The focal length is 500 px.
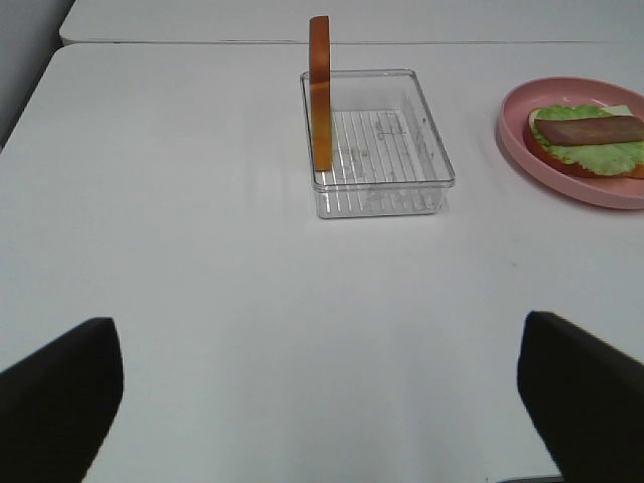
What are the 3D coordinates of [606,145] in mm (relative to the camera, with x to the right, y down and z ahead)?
(298, -77, 522)

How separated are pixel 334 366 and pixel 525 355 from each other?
273 millimetres

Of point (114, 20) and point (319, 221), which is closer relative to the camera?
point (319, 221)

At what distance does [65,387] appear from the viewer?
9.6cm

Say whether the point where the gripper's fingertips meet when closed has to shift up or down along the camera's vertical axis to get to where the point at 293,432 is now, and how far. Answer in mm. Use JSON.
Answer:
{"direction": "down", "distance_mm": 114}

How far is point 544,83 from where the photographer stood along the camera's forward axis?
611 mm

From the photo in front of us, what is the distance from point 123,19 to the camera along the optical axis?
2.352ft

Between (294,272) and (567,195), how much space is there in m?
0.296

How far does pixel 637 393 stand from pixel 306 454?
289 millimetres

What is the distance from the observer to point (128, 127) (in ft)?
1.827

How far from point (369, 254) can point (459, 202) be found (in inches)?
4.63

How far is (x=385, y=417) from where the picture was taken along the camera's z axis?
0.353 m

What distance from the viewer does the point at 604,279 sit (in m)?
0.445

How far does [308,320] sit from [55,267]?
22.0 cm

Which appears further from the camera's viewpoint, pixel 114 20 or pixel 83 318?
pixel 114 20

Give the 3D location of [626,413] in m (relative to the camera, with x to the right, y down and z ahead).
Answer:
(0.051, 0.033, 0.084)

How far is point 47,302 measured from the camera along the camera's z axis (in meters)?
0.403

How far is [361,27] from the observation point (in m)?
0.733

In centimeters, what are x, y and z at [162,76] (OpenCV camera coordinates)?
(-19.7, -17.8, 62.5)

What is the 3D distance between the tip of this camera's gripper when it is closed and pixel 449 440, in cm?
26.9

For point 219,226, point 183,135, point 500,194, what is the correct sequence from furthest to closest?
1. point 183,135
2. point 500,194
3. point 219,226

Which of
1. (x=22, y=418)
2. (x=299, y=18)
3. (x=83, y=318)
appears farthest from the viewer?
(x=299, y=18)

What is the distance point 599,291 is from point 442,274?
135mm

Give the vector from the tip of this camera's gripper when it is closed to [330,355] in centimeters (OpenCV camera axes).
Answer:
(0.8, 7.3, 26.1)

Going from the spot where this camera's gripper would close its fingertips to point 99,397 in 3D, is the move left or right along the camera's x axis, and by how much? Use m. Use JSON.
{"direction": "left", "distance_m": 0.048}

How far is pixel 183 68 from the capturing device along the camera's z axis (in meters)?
0.641
